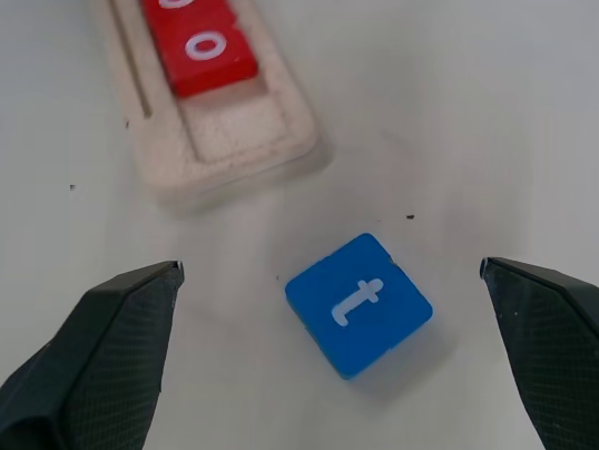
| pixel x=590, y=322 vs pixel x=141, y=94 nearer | Pixel x=590, y=322. |
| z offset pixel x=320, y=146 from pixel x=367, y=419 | 45 mm. |
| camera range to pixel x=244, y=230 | 166 mm. |
